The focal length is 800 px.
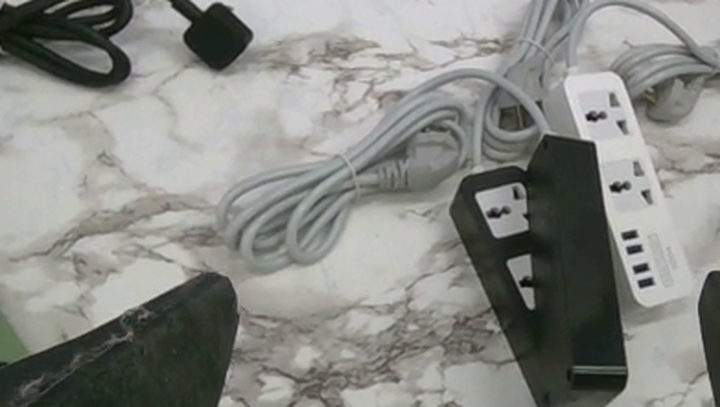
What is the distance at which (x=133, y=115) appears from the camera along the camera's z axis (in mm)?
544

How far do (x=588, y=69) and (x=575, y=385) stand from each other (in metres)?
0.303

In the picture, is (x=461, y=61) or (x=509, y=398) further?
(x=461, y=61)

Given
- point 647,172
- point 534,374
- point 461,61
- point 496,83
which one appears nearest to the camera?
point 534,374

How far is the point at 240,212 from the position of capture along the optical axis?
47.2cm

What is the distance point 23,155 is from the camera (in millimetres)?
519

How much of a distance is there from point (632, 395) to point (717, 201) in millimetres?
175

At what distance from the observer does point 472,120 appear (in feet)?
1.779

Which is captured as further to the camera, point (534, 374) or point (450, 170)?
point (450, 170)

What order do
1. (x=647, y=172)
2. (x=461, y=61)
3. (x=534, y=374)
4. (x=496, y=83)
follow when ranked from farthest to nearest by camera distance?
(x=461, y=61)
(x=496, y=83)
(x=647, y=172)
(x=534, y=374)

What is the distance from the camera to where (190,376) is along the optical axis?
133 mm

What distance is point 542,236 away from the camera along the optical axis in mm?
455

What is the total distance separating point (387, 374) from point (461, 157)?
0.153m

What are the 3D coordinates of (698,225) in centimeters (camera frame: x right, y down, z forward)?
(24.2, 1.6, 54.1)

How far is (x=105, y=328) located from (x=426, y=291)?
38.3 centimetres

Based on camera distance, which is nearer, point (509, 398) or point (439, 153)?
point (509, 398)

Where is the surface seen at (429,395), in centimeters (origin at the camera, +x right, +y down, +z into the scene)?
(4.1, 11.0, 45.9)

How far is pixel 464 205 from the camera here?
496 mm

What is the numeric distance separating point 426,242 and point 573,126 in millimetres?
120

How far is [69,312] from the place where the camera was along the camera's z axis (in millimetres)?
470

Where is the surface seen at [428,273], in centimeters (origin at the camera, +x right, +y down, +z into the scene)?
(4.4, 4.4, 50.1)

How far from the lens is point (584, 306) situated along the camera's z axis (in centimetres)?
40.6

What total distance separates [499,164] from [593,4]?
0.508 ft
